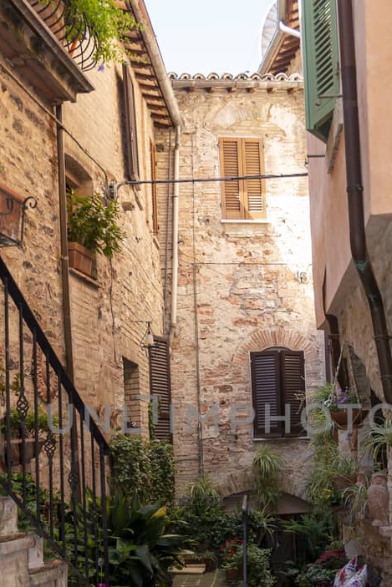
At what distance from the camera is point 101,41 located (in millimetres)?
8996

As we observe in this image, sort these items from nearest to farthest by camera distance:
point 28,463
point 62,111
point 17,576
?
point 17,576
point 28,463
point 62,111

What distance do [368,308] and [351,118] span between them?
1632 millimetres

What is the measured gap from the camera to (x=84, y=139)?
10.4 m

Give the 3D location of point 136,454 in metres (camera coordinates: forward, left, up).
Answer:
(10.96, 0.75, -2.05)

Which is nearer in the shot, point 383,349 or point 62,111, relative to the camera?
point 383,349

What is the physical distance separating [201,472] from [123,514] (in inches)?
303

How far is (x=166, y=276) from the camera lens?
15562 mm

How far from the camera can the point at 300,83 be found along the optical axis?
54.0 ft

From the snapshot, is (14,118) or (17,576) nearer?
(17,576)

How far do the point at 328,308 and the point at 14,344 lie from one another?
3094 mm

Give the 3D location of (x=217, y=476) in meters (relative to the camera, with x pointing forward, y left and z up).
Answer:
(14.83, -0.37, -3.16)

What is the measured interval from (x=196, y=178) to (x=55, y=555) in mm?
12618

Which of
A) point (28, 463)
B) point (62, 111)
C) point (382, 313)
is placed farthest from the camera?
point (62, 111)

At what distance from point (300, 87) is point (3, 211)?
13542mm

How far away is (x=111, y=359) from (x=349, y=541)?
376cm

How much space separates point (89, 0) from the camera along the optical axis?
8.58 metres

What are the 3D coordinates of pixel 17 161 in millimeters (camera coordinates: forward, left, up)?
(8217, 1606, 1164)

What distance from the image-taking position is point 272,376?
51.0ft

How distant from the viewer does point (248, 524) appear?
539 inches

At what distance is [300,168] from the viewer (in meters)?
16.7

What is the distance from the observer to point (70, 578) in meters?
5.68

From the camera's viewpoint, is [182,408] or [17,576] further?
[182,408]
